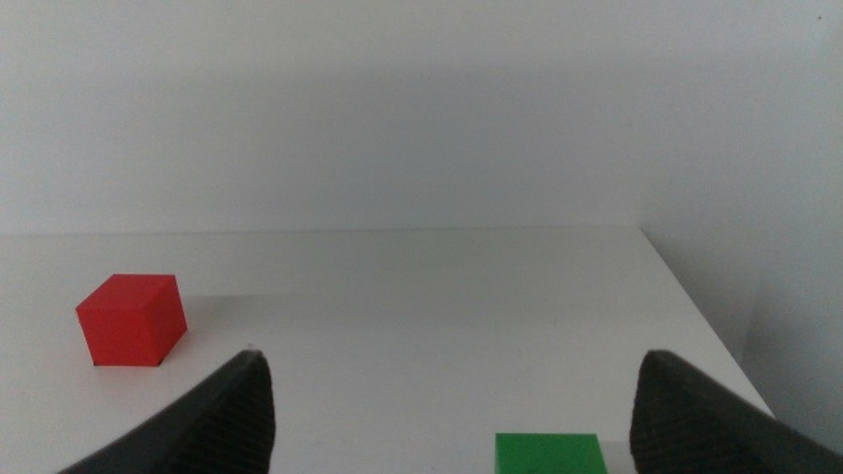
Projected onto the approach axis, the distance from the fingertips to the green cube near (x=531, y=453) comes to 0.13 meters.
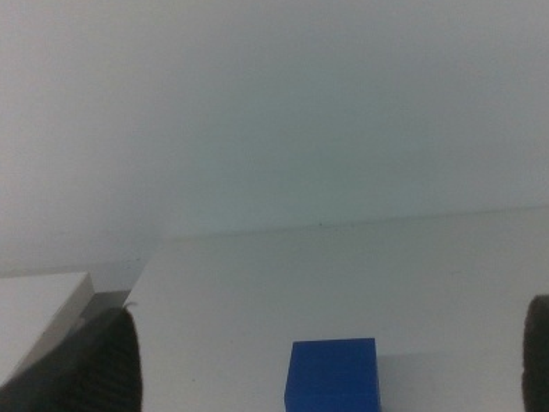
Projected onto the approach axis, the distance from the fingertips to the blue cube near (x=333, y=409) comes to 0.17 meters.
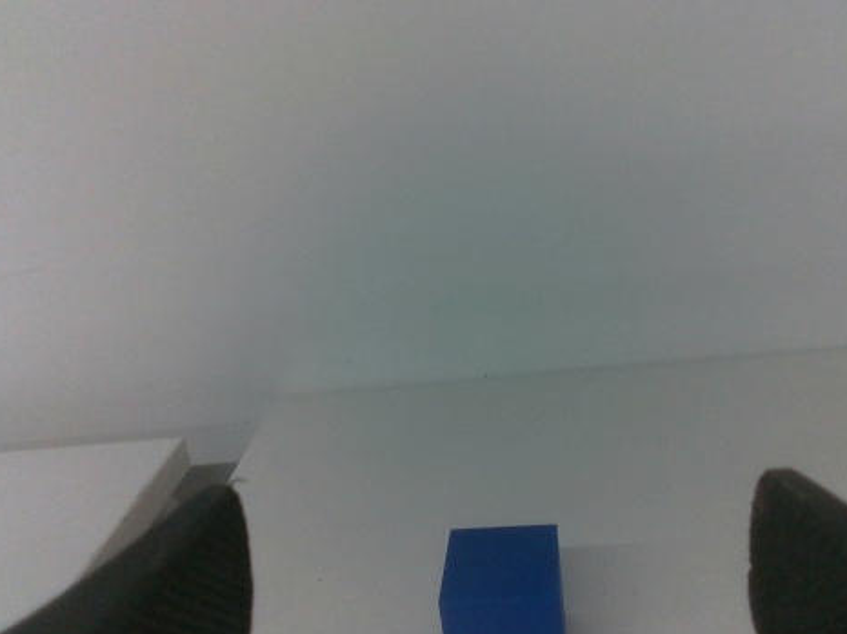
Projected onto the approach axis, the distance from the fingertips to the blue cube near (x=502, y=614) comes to 0.17 meters.
